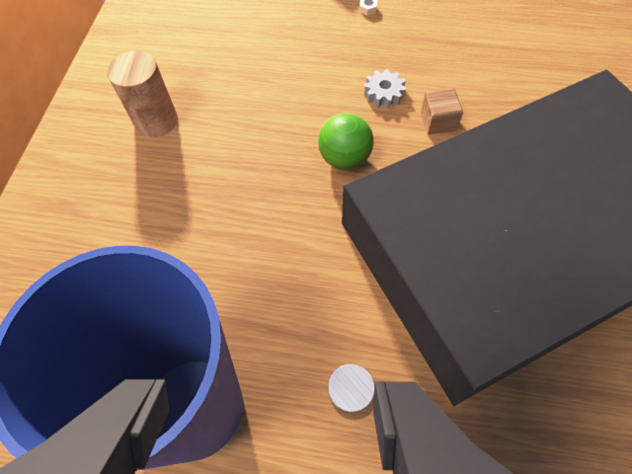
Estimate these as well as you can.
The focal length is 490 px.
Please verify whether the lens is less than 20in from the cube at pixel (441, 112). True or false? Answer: True.
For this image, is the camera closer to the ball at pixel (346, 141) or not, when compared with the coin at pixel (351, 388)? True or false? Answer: False.
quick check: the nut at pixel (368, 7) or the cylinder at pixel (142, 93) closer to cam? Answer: cylinder
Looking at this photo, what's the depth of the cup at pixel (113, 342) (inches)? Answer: 8.4
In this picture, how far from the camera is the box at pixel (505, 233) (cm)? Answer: 25.0
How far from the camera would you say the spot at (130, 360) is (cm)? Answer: 23.0
